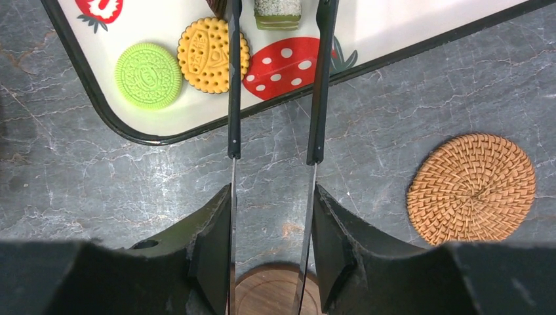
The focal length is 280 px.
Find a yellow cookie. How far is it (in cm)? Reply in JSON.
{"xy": [203, 48], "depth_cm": 19.0}
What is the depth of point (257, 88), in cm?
19.8
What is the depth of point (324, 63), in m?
0.143
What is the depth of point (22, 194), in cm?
22.0
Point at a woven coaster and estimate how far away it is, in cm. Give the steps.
Pixel: (471, 189)
Opposite edges: (408, 193), (535, 183)
Size in the image = √((535 − 408)² + (193 − 183)²) = 127 px
True size ≈ 9.9 cm
Depth = focal length × true size / size in the image = 280 × 9.9 / 127 = 21.8 cm
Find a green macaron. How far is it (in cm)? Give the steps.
Pixel: (149, 79)
Opposite edges: (124, 52), (173, 101)
Size in the image = √((173 − 124)² + (101 − 52)²) = 69 px
True size ≈ 4.4 cm
Depth = focal length × true size / size in the image = 280 × 4.4 / 69 = 17.9 cm
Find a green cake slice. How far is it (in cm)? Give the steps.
Pixel: (271, 20)
Opposite edges: (255, 15), (300, 15)
Size in the image = 300 − 255 = 45 px
True size ≈ 2.6 cm
Depth = focal length × true size / size in the image = 280 × 2.6 / 45 = 16.2 cm
